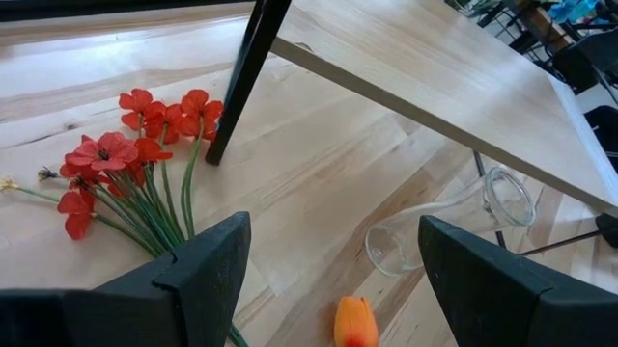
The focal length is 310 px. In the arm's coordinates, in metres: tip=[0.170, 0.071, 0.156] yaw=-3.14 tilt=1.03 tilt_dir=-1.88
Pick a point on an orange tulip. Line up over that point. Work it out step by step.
Orange tulip: pixel (354, 321)
Where the gripper would land: (221, 314)
Error right in the picture: about 0.099 m
Error up in the picture: about -0.001 m
Picture right, in the arm's axes = (cos(yaw), sin(yaw)) = (cos(-3.14), sin(-3.14)) = (-1.000, -0.002)
Picture up, in the arm's axes = (-sin(yaw), cos(yaw)) = (0.002, -1.000)
Move = error right * picture right + error up * picture up = 0.099 * (-1.000, -0.002) + (-0.001) * (0.002, -1.000) = (-0.099, 0.001) m
Goal = tip + move = (0.170, 0.071) + (-0.099, 0.001) = (0.071, 0.072) m
Length of the move = sqrt((-0.099)^2 + 0.001^2) = 0.099 m
Lined up already (within 0.02 m)? 0.099 >= 0.02, so no
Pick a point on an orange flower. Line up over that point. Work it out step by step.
Orange flower: pixel (138, 102)
Where the gripper would land: (221, 314)
Error right in the picture: about -0.103 m
Error up in the picture: about 0.151 m
Picture right, in the arm's axes = (cos(yaw), sin(yaw)) = (cos(-3.14), sin(-3.14)) = (-1.000, -0.002)
Picture up, in the arm's axes = (-sin(yaw), cos(yaw)) = (0.002, -1.000)
Move = error right * picture right + error up * picture up = -0.103 * (-1.000, -0.002) + 0.151 * (0.002, -1.000) = (0.103, -0.151) m
Goal = tip + move = (0.170, 0.071) + (0.103, -0.151) = (0.273, -0.080) m
Length of the move = sqrt(0.103^2 + (-0.151)^2) = 0.183 m
Lined up already (within 0.02 m)? 0.183 >= 0.02, so no
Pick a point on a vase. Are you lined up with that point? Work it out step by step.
Vase: pixel (492, 205)
Where the gripper would land: (221, 314)
Error right in the picture: about 0.160 m
Error up in the picture: about 0.069 m
Picture right, in the arm's axes = (cos(yaw), sin(yaw)) = (cos(-3.14), sin(-3.14)) = (-1.000, -0.002)
Picture up, in the arm's axes = (-sin(yaw), cos(yaw)) = (0.002, -1.000)
Move = error right * picture right + error up * picture up = 0.160 * (-1.000, -0.002) + 0.069 * (0.002, -1.000) = (-0.160, -0.069) m
Goal = tip + move = (0.170, 0.071) + (-0.160, -0.069) = (0.010, 0.002) m
Length of the move = sqrt((-0.160)^2 + (-0.069)^2) = 0.174 m
Lined up (within 0.02 m)? 0.174 >= 0.02, so no
